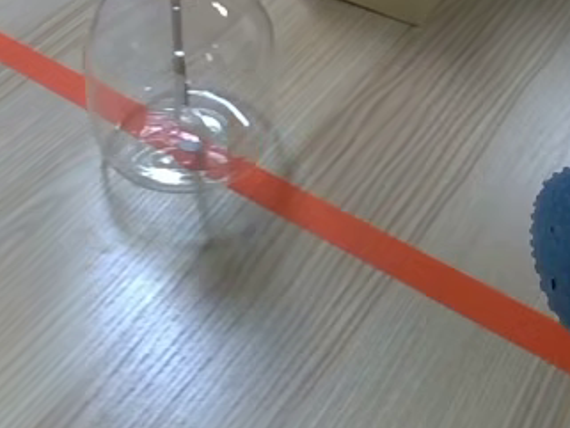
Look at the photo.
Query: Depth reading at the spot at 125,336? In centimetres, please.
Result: 30 cm
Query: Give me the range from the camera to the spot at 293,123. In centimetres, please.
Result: 38 cm
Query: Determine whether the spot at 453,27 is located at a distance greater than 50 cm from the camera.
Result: no
